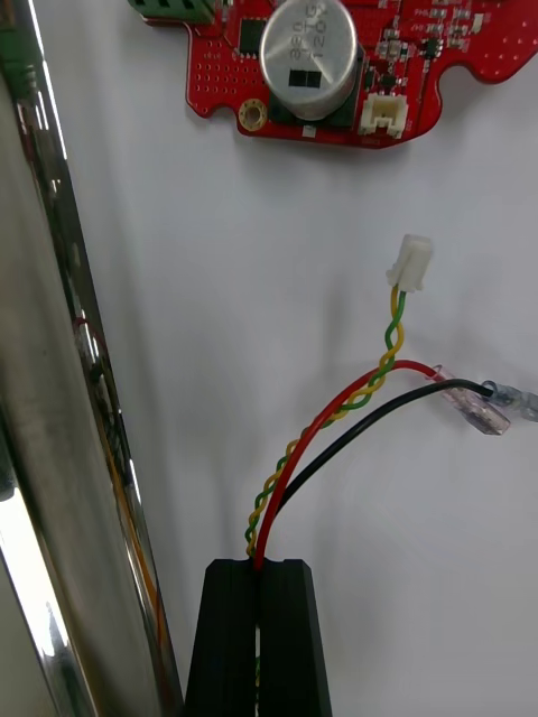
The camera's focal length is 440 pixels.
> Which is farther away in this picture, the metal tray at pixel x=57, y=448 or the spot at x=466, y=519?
The spot at x=466, y=519
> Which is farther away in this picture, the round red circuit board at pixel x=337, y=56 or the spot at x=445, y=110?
The spot at x=445, y=110
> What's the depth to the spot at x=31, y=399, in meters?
0.096 meters
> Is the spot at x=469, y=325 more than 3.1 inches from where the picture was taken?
Yes
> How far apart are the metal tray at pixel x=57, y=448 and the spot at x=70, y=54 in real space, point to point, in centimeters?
8.7 centimeters
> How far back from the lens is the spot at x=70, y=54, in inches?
3.7 inches
